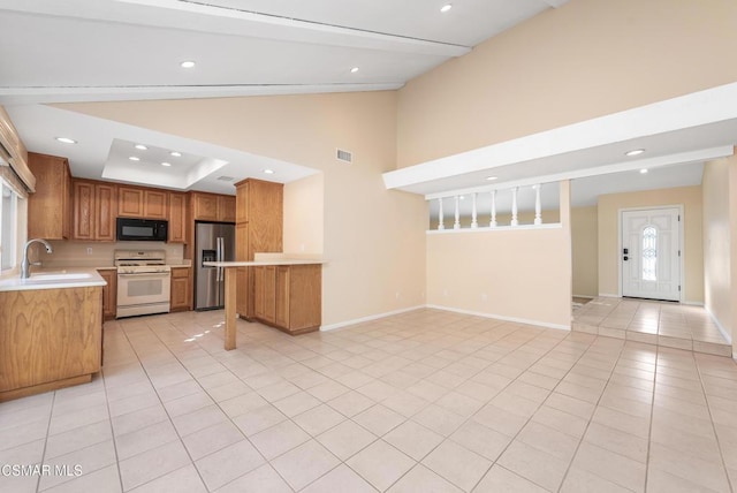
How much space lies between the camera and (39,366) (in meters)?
2.50

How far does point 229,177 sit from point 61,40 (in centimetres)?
312

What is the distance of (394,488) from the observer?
59.8 inches

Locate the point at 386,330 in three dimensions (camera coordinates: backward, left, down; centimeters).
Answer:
(-458, -28, 129)

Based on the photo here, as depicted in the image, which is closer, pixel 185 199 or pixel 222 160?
pixel 222 160

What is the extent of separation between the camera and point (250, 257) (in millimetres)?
5062

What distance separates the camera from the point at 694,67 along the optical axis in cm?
310

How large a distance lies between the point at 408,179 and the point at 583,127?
2533mm

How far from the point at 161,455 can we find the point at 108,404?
1.03 m

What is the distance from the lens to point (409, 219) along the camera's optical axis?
6.01 meters

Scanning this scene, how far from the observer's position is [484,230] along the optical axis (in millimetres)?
5480

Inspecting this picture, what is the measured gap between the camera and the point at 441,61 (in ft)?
17.1

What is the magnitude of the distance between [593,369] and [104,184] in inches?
307

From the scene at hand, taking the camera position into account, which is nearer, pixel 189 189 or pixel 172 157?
pixel 172 157

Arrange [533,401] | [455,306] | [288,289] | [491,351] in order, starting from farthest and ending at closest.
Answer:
[455,306] > [288,289] > [491,351] > [533,401]

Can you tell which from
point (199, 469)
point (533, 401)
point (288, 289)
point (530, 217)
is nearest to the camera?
point (199, 469)

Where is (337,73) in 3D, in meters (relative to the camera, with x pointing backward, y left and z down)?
(-3.91, 0.40, -2.29)

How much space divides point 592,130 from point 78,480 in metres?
5.14

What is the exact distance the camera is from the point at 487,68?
4727 mm

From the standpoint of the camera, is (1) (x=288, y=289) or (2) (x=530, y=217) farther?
(2) (x=530, y=217)

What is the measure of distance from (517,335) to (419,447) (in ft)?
9.86

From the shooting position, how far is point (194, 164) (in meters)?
5.17

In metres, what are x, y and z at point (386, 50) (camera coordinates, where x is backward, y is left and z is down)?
(-3.68, -0.22, -2.45)
